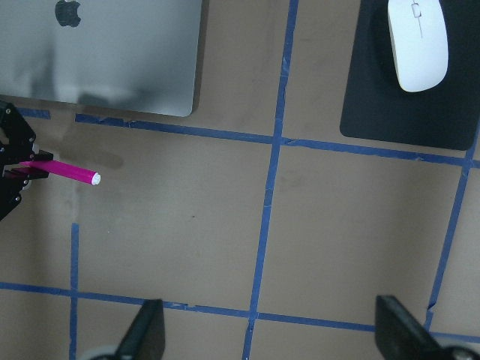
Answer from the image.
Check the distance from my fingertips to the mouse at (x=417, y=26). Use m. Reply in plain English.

My estimate: 0.361 m.

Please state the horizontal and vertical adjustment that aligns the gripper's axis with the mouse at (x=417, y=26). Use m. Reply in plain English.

It's 0.179 m right and 0.199 m up in the gripper's frame.

